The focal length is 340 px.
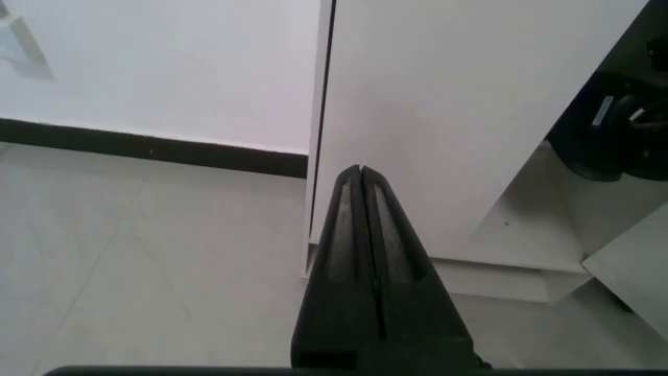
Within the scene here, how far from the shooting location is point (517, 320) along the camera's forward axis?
0.540 meters

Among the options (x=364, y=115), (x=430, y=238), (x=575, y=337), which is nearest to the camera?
(x=364, y=115)

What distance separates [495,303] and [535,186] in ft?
0.664

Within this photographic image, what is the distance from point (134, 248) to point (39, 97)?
0.304 meters

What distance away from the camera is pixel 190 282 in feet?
1.667

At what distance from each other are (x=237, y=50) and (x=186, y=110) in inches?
5.77

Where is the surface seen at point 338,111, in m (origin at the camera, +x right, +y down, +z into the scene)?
(0.007, -0.068, 0.287)

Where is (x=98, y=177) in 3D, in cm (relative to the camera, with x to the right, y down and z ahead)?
(-41.4, -2.5, 59.8)

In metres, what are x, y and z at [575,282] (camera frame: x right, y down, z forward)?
(0.378, 0.141, 0.512)

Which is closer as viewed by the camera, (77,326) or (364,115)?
(364,115)

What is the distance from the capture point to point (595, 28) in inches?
8.96

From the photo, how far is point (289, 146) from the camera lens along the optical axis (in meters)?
0.599

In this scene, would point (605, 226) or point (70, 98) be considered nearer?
point (605, 226)

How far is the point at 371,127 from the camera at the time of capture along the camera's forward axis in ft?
0.979

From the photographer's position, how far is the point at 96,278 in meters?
0.498

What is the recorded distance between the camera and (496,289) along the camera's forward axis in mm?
554

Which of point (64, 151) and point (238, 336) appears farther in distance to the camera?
point (64, 151)

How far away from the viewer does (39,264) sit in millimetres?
501

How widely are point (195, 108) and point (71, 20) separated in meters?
0.194

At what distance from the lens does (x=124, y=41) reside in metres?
0.485

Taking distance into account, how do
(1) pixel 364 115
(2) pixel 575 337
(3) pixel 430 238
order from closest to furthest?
(1) pixel 364 115 < (3) pixel 430 238 < (2) pixel 575 337

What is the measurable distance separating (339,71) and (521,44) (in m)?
0.132

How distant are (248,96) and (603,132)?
0.459 metres
